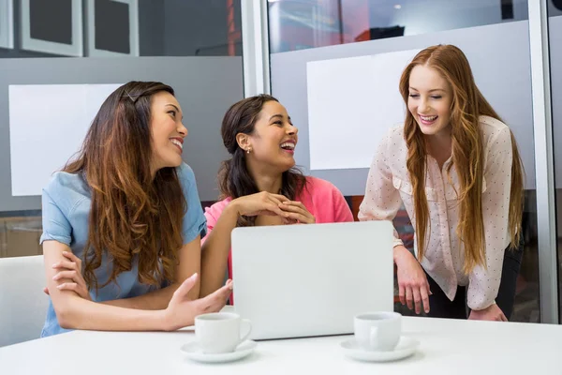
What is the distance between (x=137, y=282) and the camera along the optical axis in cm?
190

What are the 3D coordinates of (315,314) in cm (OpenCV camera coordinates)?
(7, 26, 135)

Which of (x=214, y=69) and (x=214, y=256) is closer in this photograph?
(x=214, y=256)

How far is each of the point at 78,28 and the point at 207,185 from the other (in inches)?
39.7

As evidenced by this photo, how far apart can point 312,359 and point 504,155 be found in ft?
4.07

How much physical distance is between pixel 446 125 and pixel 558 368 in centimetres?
127

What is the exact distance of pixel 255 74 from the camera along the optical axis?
3381 millimetres

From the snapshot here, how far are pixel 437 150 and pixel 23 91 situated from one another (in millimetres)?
1996

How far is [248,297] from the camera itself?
1.32m

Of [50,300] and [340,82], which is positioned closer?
[50,300]

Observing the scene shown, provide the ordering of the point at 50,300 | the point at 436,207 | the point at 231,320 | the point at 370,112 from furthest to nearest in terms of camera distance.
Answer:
the point at 370,112
the point at 436,207
the point at 50,300
the point at 231,320

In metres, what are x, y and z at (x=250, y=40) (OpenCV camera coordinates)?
(-0.16, -0.75, 3.38)

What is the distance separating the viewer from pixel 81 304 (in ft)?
5.25

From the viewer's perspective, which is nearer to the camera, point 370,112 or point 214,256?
point 214,256

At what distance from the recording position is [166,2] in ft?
11.0

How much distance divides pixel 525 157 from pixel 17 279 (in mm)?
1970

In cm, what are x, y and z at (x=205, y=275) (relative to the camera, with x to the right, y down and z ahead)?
(-24, 27, 205)

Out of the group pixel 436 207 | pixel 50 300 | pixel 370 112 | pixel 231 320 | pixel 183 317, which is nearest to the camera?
pixel 231 320

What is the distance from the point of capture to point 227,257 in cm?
210

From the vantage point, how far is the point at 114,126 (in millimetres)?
1982

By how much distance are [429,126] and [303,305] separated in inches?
43.3

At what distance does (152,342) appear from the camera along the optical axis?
137 centimetres

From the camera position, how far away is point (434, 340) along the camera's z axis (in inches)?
51.7
